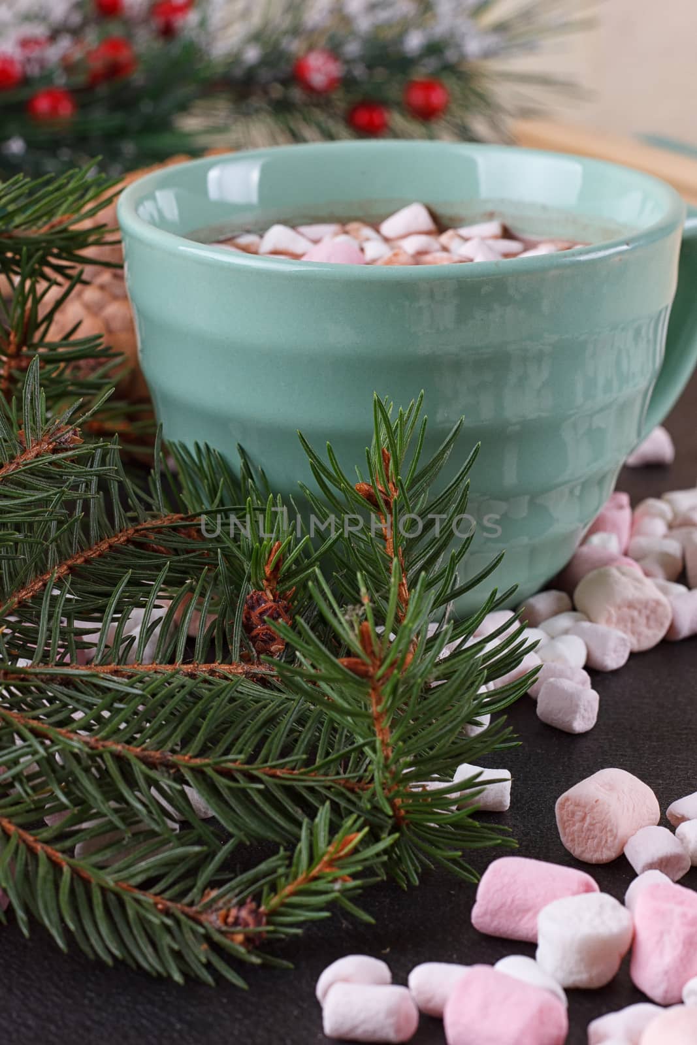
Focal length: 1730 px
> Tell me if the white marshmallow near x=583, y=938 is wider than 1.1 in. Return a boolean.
False
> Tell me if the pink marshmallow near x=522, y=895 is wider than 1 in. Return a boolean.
False
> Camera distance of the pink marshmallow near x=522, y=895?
From the viewpoint of this photo, the pink marshmallow near x=522, y=895 is 29.1 cm away.
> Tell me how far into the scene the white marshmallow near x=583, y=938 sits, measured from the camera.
The estimated depth of the white marshmallow near x=583, y=938 from the camera is 27.7 cm.
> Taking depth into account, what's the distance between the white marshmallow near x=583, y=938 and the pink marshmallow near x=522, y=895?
Measured in 3D, the distance from the white marshmallow near x=583, y=938 to the pink marshmallow near x=522, y=895 is 1.7 cm.
